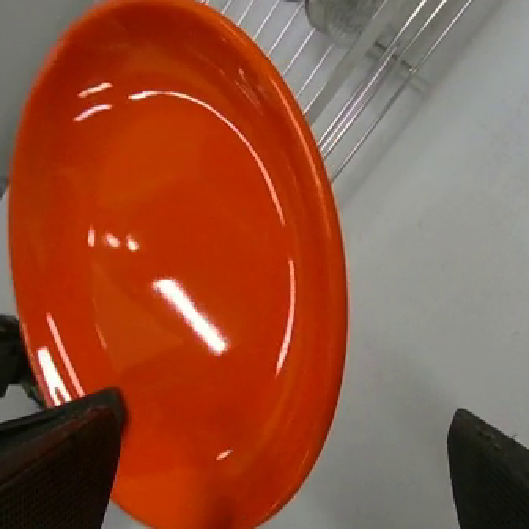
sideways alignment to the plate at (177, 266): 0.036 m left
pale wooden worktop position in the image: not visible
